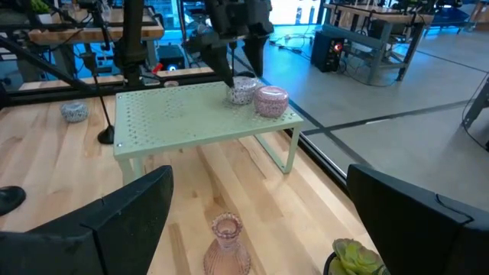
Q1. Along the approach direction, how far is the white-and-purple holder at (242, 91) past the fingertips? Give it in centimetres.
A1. It's 36.9 centimetres.

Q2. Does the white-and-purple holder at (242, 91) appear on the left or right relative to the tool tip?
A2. Going by the photo, left.

